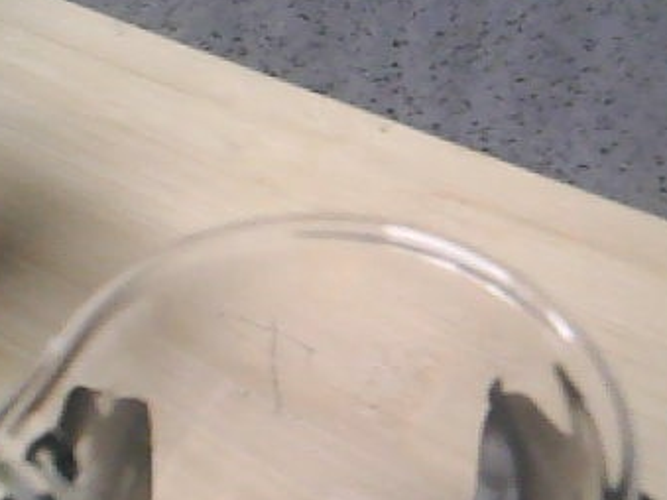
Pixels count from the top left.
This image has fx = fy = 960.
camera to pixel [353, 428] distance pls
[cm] ~16 cm.
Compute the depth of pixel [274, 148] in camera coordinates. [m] ~0.22 m.
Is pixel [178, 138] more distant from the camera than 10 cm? Yep.
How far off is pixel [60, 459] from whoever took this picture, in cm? ~9 cm.
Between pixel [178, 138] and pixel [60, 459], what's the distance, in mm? ~134 mm.
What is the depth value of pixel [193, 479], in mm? ~159 mm.
